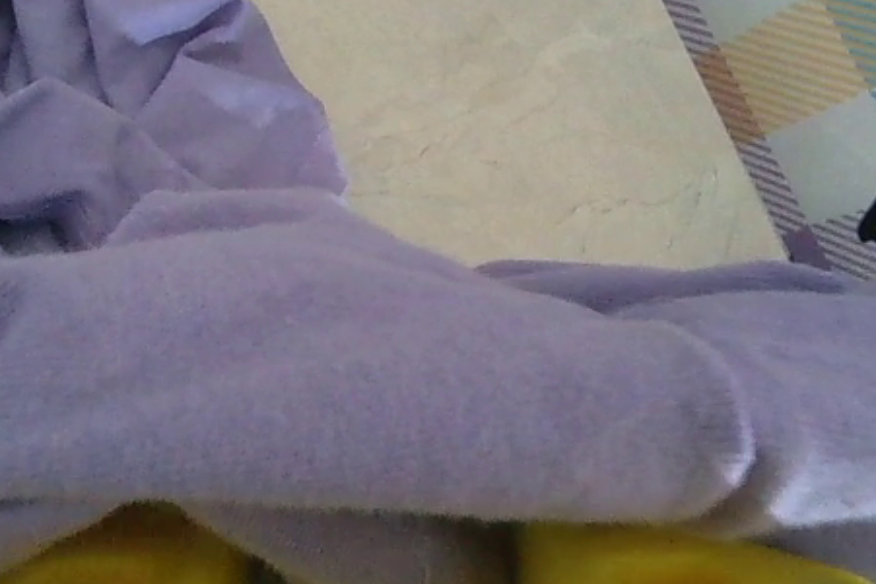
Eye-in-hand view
[request] Relative to my fingertips, how far to the side is the t-shirt seen at <307, 381>? Use a full sentence.
[reply] The sideways correction needed to align the end effector with the t-shirt seen at <307, 381> is 0.6 centimeters left.
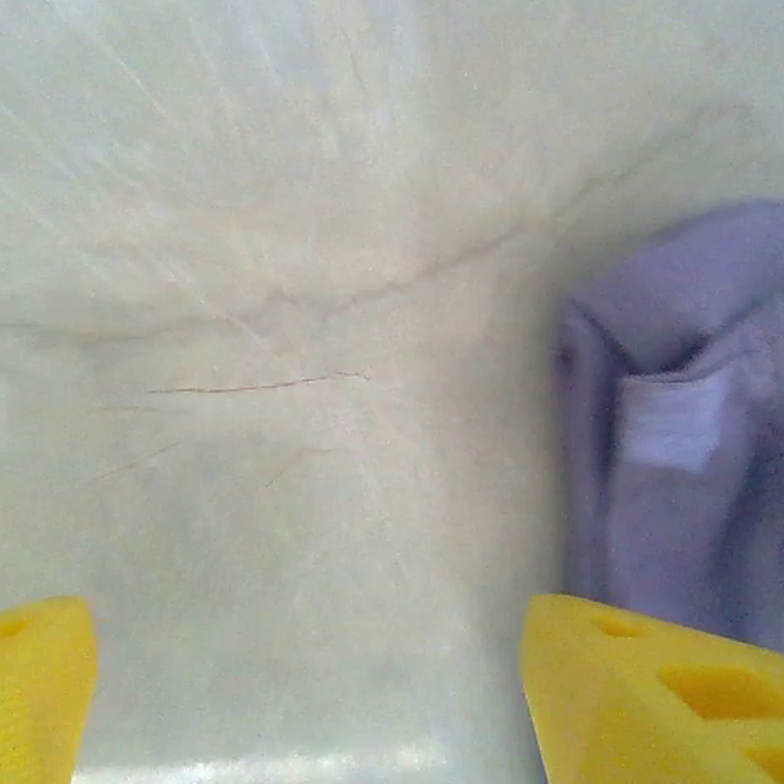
[request] Relative to my fingertips, how far to the side is the shirt seen at <734, 531>? Use a full sentence.
[reply] The sideways correction needed to align the end effector with the shirt seen at <734, 531> is 10.1 centimeters right.
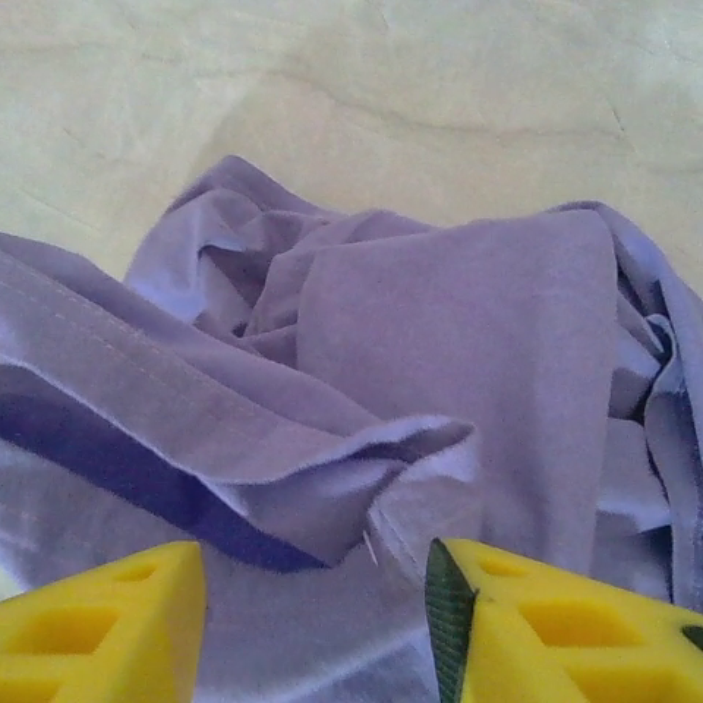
[request] Relative to my fingertips, how far to the side is the t-shirt seen at <431, 337>? Use a full sentence.
[reply] The sideways correction needed to align the end effector with the t-shirt seen at <431, 337> is 4.2 centimeters right.
